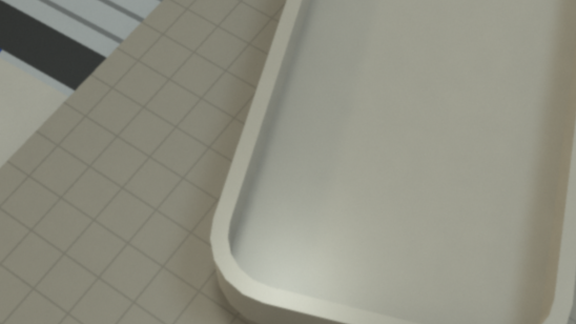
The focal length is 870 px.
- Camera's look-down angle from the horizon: 61°
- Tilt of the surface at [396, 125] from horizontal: 0°
